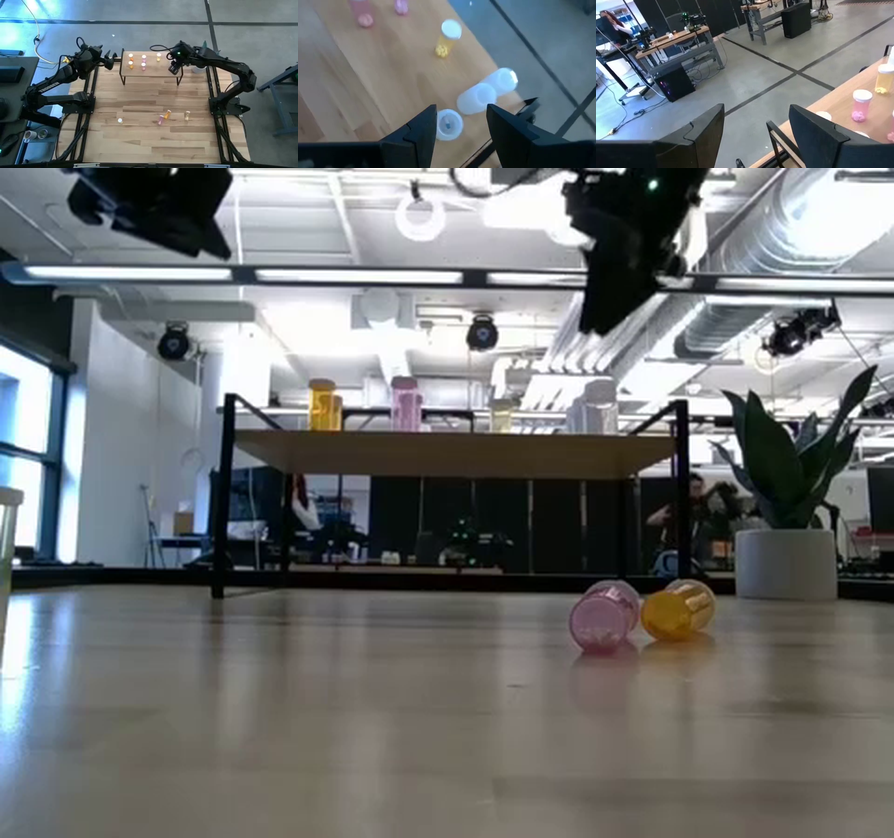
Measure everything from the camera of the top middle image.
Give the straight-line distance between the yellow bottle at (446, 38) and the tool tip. about 0.112 m
